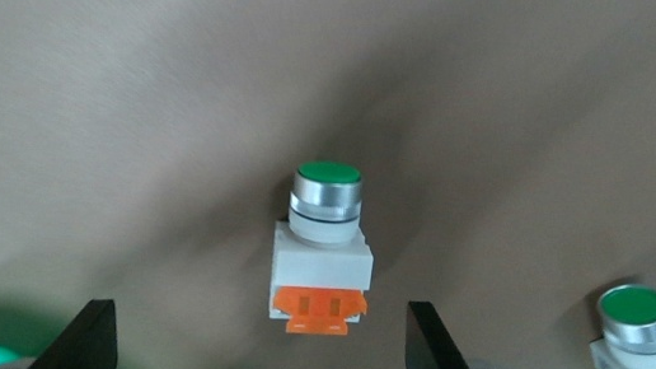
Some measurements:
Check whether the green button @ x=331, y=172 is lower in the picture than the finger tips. No
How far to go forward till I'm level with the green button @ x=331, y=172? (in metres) 0.031 metres
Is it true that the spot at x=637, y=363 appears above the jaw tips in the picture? No
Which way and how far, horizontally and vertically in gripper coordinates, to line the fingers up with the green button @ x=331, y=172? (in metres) Right 0.025 metres, up 0.042 metres
